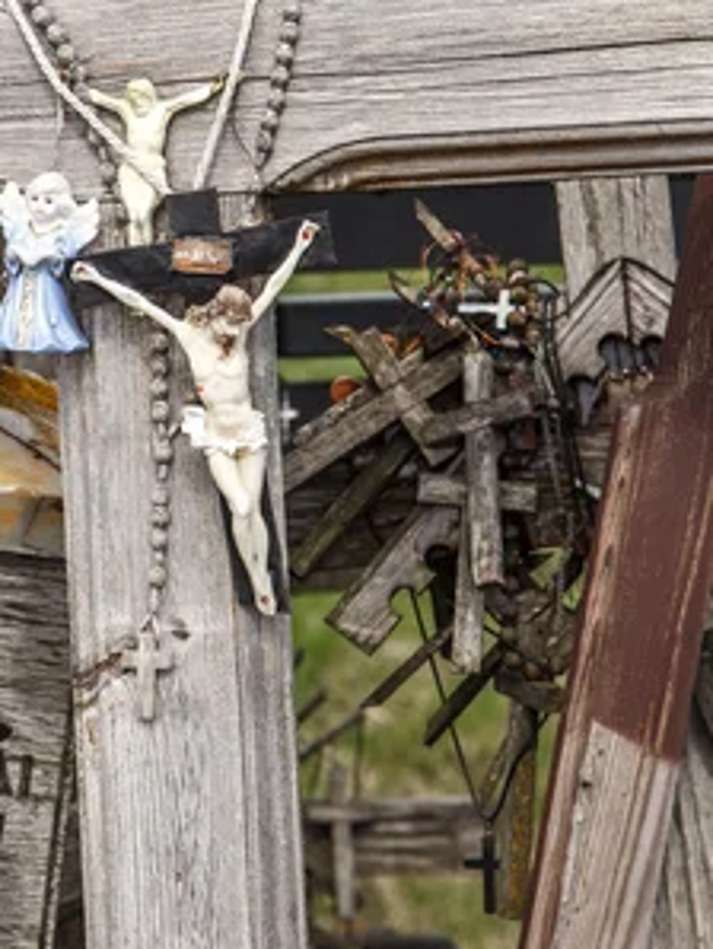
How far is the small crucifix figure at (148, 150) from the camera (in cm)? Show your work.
Edges: (146, 78), (146, 244)
Physical size: about 19.3 cm
Apparent size = 244 - 78 = 166 px
Focal length: about 3040 px
Distance = focal length * physical size / apparent size = 3040 * 19.3 / 166 = 353.4 cm
